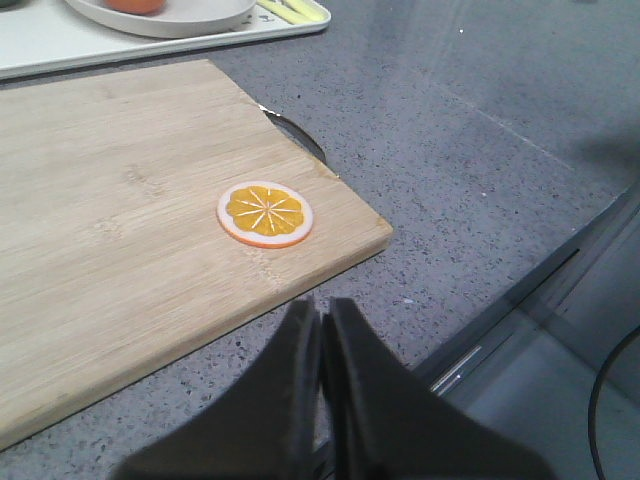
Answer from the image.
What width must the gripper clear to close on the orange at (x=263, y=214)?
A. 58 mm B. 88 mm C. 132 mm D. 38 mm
A

